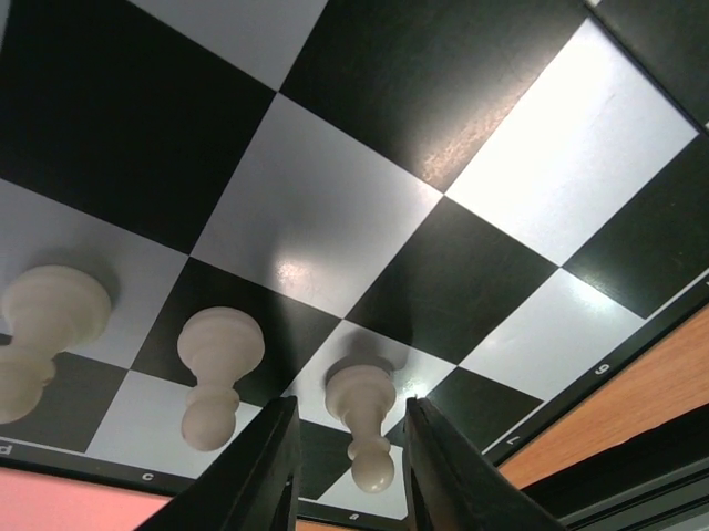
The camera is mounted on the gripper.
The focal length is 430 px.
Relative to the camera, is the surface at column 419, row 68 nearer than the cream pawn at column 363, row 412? Yes
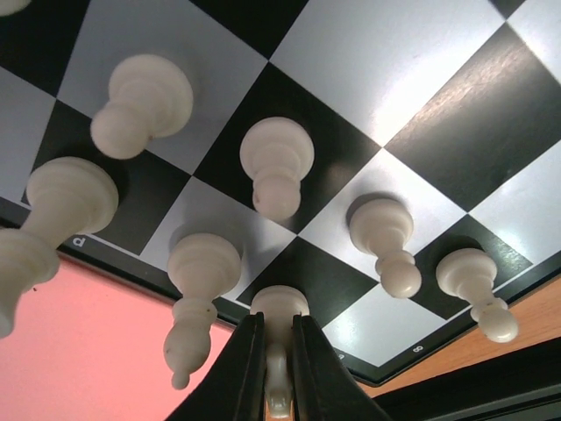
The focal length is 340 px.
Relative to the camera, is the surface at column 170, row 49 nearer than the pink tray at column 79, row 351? Yes
